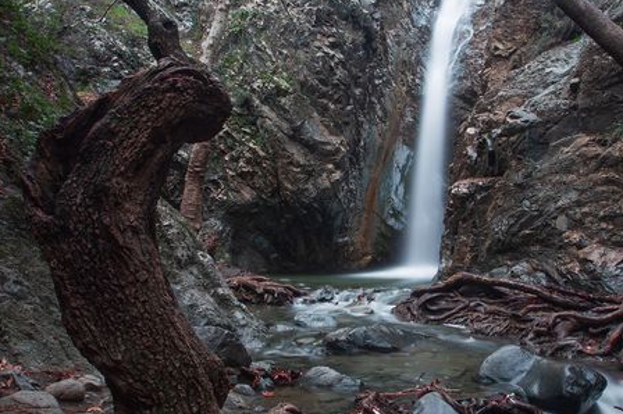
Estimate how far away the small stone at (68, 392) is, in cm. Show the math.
Edge pixels: (46, 391), (86, 389)
Real size: about 29.6 cm
Size in the image = sqrt((86 - 46)^2 + (391 - 389)^2) = 40 px
Focal length: about 510 px
Depth = focal length * real size / size in the image = 510 * 29.6 / 40 = 377.4 cm
